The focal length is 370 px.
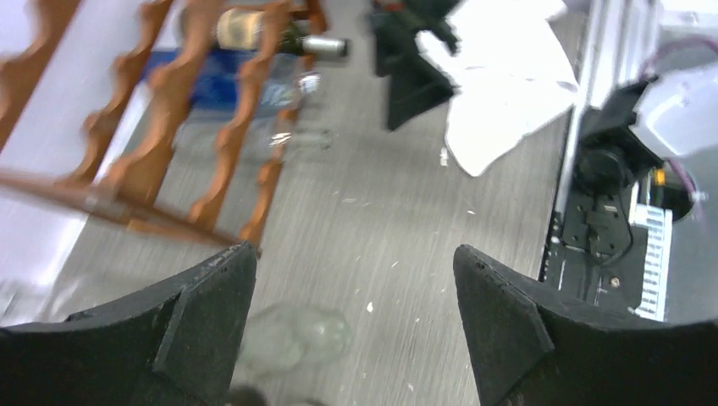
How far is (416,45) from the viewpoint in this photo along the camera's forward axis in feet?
0.94

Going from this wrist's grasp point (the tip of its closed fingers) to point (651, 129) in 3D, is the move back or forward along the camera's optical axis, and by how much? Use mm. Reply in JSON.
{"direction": "forward", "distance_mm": 171}

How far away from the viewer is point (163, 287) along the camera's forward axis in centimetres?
9.6

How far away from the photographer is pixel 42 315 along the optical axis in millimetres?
574

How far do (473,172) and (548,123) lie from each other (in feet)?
0.43

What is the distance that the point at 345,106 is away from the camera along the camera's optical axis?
1.936 feet

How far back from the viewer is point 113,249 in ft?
1.93

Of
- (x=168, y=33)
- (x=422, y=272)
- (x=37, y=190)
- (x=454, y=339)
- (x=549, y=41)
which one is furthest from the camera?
(x=168, y=33)

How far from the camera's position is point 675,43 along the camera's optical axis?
0.51m

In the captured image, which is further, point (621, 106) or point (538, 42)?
point (538, 42)

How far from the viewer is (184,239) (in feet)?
1.85

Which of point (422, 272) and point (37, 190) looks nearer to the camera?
point (37, 190)

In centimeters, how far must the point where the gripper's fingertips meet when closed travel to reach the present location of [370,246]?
36.1

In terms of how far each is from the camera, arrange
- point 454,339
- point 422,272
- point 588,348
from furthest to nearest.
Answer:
point 422,272
point 454,339
point 588,348

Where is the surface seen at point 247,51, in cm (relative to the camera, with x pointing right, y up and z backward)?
(-18.0, 25.0, -59.0)

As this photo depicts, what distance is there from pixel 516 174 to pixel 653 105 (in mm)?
192

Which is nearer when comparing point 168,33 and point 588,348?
point 588,348

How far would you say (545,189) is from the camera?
0.49 metres

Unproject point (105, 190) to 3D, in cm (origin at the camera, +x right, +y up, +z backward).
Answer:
(-20.8, 1.2, -29.8)

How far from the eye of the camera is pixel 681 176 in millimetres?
455

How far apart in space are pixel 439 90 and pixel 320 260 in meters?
0.29

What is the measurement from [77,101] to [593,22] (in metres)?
0.82

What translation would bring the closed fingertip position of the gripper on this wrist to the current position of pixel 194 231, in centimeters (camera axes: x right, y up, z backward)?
(-17.7, -1.0, -25.0)

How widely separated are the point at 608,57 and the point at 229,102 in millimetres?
577

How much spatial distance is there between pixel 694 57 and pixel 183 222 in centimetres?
69.7

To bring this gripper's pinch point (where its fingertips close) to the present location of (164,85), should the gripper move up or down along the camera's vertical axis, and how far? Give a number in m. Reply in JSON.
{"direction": "up", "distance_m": 0.127}

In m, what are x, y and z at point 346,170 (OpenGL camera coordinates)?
(-0.018, 0.053, -0.554)
